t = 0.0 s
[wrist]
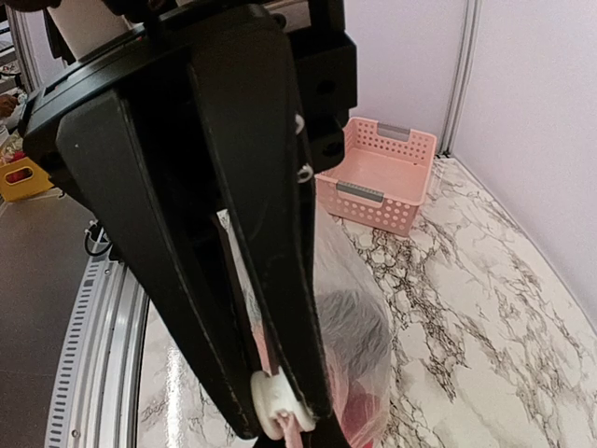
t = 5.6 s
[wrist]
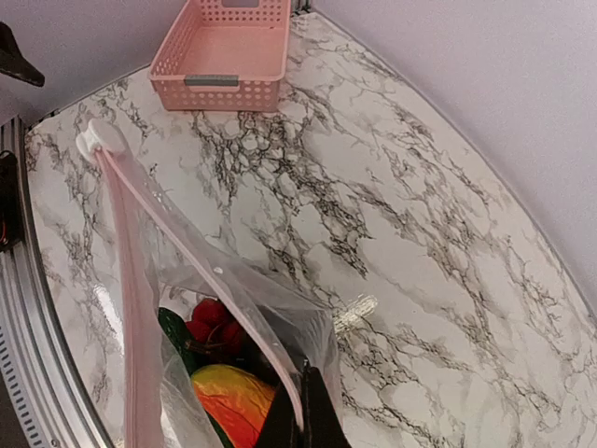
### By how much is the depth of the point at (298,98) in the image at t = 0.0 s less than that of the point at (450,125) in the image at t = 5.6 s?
46.2 cm

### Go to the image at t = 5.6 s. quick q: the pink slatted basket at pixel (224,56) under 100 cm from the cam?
Yes

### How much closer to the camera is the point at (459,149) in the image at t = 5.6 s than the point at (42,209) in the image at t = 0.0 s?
12.6 cm

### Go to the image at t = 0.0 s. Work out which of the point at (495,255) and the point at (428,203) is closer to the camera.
The point at (495,255)

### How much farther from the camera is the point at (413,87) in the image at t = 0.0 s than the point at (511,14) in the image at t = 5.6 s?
39.0 cm

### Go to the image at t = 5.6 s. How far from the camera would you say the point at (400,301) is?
Approximately 38.5 cm

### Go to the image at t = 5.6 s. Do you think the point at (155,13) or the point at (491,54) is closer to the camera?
The point at (491,54)

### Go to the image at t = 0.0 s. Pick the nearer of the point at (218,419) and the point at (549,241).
The point at (218,419)

